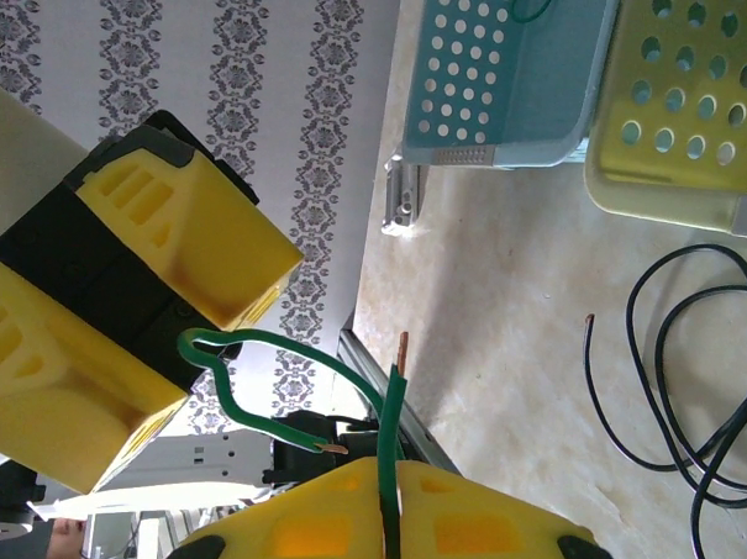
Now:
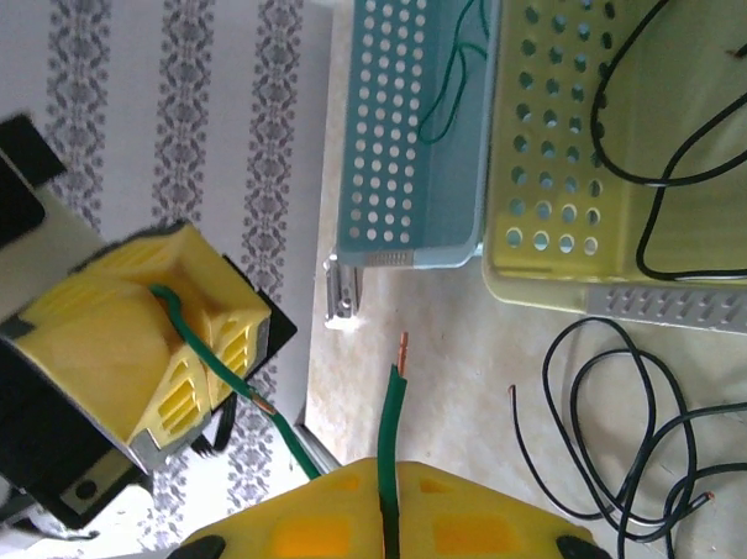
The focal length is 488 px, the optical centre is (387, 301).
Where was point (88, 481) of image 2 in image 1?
moved
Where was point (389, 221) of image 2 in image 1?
[465, 116]
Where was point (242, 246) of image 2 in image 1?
[301, 140]
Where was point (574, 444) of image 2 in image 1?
[654, 389]
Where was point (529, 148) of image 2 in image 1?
[671, 13]
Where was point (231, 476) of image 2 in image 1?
[278, 372]
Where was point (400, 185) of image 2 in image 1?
[482, 74]
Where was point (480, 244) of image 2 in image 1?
[586, 139]
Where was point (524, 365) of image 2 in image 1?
[605, 293]
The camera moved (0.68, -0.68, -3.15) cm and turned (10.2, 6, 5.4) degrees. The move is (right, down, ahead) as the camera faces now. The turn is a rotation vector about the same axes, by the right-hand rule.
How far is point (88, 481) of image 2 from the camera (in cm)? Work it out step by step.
Match in image 1: it moved, so can't triangulate
Depth ≈ 16.3 cm
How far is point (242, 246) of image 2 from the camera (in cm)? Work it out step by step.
Match in image 1: (301, 140)
Lens distortion: small
Corrected for the turn = (301, 140) rotated by (-10.2, -6, -5.4) degrees = (241, 240)
Shift in y = 240 - 246 = -6 px, too small to triangulate
Depth ≈ 76.5 cm
